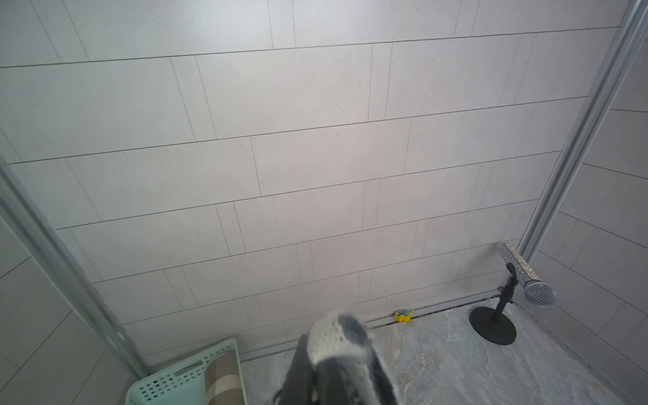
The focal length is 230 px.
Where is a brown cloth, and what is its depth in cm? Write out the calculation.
Location: (221, 373)
Edges: (205, 379), (240, 377)
Apparent size = √((240 − 205)² + (379 − 377)²) = 35 px
True size ≈ 8.8 cm
Distance from the camera = focal length × true size ÷ apparent size = 230 × 8.8 ÷ 35 = 57.8 cm
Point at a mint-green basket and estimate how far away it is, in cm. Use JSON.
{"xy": [176, 385], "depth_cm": 57.8}
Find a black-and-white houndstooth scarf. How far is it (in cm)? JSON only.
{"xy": [338, 372], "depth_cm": 7.1}
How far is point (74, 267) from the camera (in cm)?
44.5
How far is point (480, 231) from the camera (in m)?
0.652
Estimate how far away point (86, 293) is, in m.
0.462
